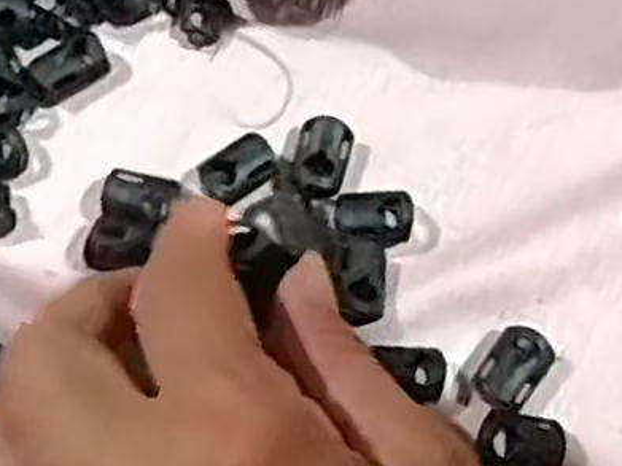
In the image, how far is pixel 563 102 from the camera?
286 mm

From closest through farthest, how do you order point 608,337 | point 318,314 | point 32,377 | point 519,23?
point 32,377
point 318,314
point 608,337
point 519,23

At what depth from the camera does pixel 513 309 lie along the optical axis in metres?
0.267

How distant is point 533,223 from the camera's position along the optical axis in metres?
0.273

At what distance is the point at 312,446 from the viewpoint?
0.188 meters

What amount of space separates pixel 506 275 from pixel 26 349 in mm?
120

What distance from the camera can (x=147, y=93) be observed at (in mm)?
286

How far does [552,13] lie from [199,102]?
0.102 metres

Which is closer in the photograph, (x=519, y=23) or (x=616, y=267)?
(x=616, y=267)

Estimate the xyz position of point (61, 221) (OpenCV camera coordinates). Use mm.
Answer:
(-65, -3, 273)

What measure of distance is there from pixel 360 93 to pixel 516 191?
0.050m

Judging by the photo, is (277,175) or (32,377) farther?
(277,175)

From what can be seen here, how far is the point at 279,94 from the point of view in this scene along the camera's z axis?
11.29 inches

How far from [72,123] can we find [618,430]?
16.2 cm

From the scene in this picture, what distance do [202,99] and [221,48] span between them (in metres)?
0.015

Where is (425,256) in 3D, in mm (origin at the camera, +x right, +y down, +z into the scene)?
(30, 6, 272)

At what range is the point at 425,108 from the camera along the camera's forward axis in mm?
286

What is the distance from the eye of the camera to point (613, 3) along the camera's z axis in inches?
11.68

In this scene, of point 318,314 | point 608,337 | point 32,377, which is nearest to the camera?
point 32,377

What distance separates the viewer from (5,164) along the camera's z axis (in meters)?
0.275

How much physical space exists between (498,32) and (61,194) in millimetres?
127

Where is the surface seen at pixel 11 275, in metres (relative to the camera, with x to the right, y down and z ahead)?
(-0.075, 0.011, 0.265)

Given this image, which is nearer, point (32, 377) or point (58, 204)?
point (32, 377)
